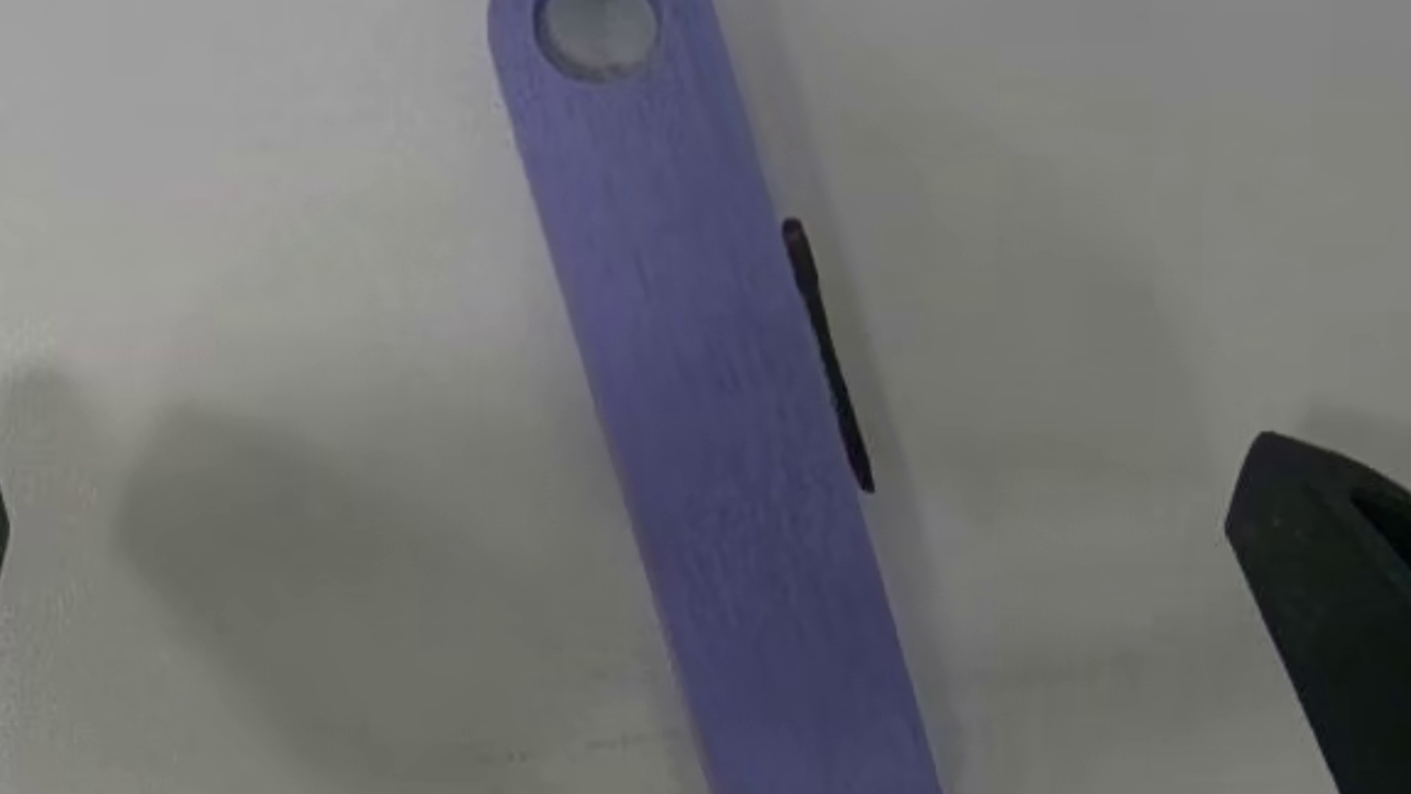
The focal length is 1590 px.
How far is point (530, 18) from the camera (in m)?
0.125
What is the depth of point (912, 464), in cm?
13.4
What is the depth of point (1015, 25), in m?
0.131
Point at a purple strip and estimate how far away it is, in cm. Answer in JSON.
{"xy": [630, 140], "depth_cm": 12.6}
